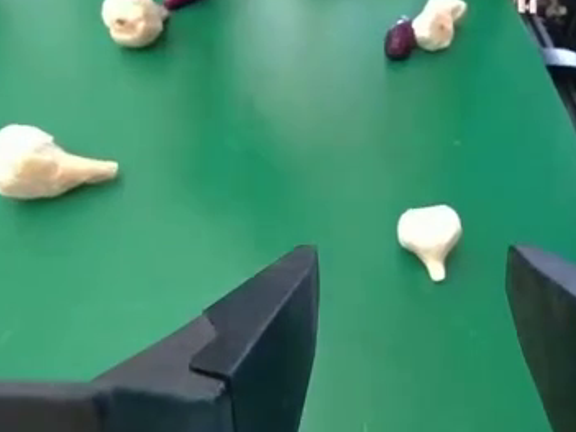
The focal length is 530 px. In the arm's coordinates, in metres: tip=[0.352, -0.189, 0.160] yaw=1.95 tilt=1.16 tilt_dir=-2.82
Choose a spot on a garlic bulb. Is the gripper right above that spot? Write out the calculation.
Garlic bulb: at (28, 170)
Going straight down, the gripper lands: below the image
Gap right in the image: about -0.186 m
Gap up in the image: about 0.156 m
Image right, in the arm's axes = (cos(yaw), sin(yaw)) = (cos(1.95), sin(1.95)) = (-0.370, 0.929)
Image up, in the arm's axes = (-sin(yaw), cos(yaw)) = (-0.929, -0.370)
Move = gap right * image right + gap up * image up = -0.186 * (-0.370, 0.929) + 0.156 * (-0.929, -0.370) = (-0.076, -0.231) m
Target = tip + move = (0.352, -0.189) + (-0.076, -0.231) = (0.276, -0.420) m
Distance to move = sqrt((-0.076)^2 + (-0.231)^2) = 0.243 m
Lined up (within 0.02 m)? 0.243 >= 0.02, so no
